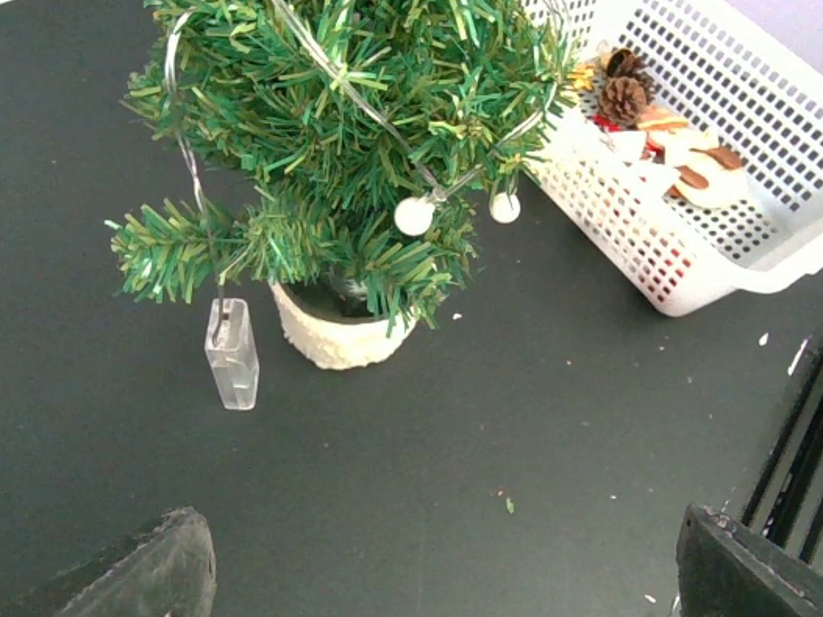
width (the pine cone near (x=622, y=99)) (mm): 40
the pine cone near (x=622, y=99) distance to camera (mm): 576
